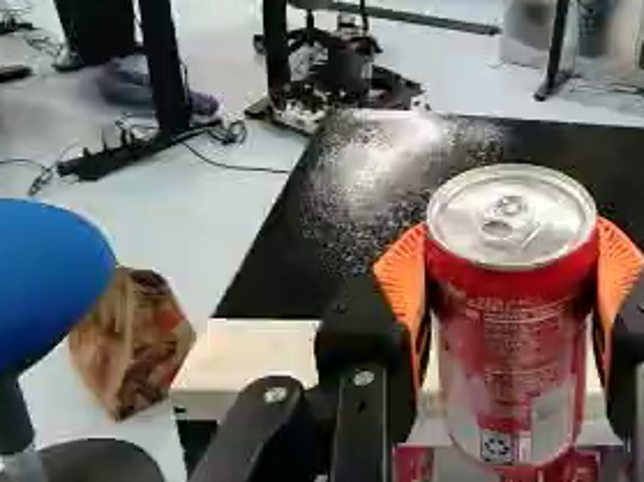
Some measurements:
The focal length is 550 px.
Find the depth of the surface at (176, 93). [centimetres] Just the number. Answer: 224.7
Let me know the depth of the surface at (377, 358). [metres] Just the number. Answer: 0.138
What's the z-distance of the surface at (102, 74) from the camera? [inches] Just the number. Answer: 124.8
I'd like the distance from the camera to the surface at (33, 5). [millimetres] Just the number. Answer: 4311
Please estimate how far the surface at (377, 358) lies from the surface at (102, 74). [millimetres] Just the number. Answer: 3335
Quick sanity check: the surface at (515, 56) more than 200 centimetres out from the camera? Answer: yes
